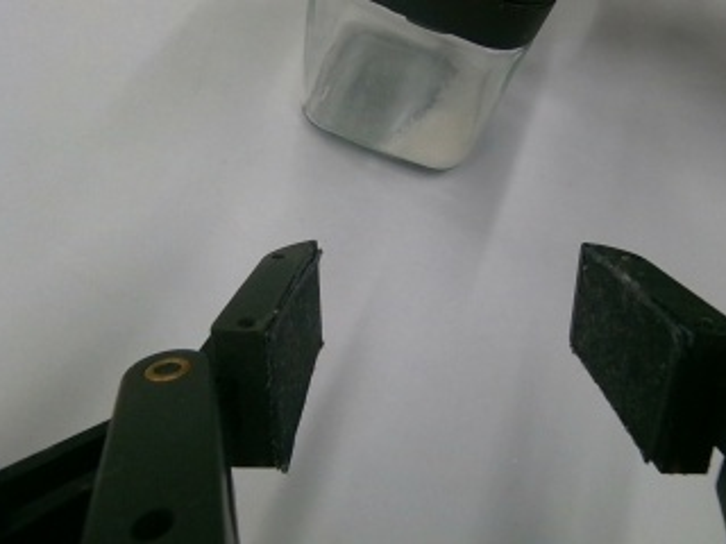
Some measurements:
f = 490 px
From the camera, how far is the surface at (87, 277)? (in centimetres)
About 16.4 cm
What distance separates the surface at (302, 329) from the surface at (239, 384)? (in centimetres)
About 2.1 cm
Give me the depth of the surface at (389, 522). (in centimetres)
About 14.8 cm
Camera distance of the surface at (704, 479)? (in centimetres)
About 16.9 cm
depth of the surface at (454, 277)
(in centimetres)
About 18.6 cm
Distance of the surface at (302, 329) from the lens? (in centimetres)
About 9.2 cm
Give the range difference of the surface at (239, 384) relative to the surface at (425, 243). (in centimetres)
About -11.6 cm
